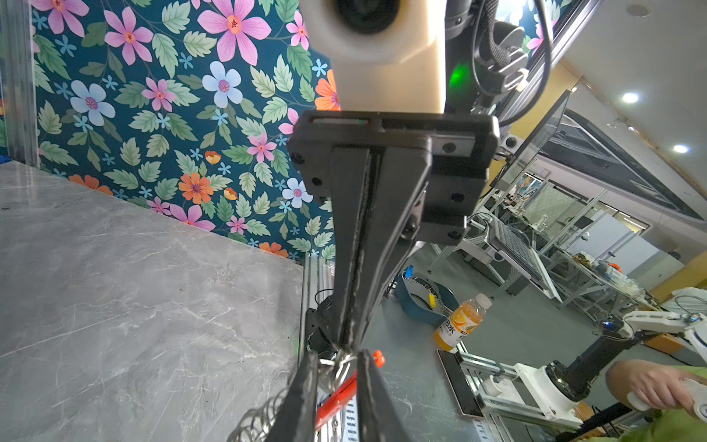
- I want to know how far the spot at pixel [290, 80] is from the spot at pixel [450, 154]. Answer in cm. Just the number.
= 56.1
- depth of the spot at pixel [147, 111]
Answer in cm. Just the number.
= 58.6
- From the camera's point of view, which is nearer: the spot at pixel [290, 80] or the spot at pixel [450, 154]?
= spot at pixel [450, 154]
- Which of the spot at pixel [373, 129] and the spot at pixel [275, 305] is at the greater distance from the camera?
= spot at pixel [275, 305]
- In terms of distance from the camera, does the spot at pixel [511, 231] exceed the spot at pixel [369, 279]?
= yes
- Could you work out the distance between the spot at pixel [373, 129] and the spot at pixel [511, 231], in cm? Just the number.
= 88.5
